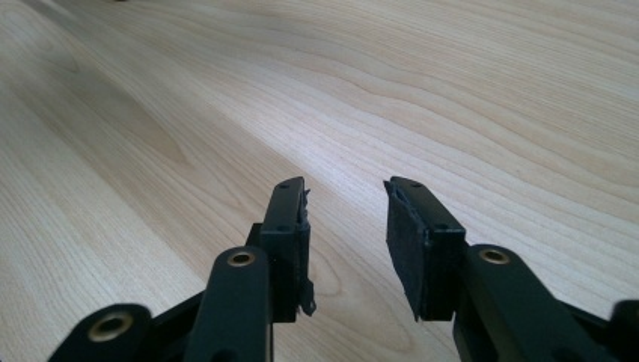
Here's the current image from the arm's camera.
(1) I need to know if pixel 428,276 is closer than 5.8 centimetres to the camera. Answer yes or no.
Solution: No.
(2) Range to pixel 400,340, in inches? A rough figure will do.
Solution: 5 inches.
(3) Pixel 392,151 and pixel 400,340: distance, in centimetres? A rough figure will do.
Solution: 10 centimetres.
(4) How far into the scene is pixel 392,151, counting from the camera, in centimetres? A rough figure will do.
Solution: 18 centimetres.
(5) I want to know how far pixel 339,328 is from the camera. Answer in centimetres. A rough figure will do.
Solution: 14 centimetres.
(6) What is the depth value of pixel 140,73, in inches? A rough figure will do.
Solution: 10 inches.
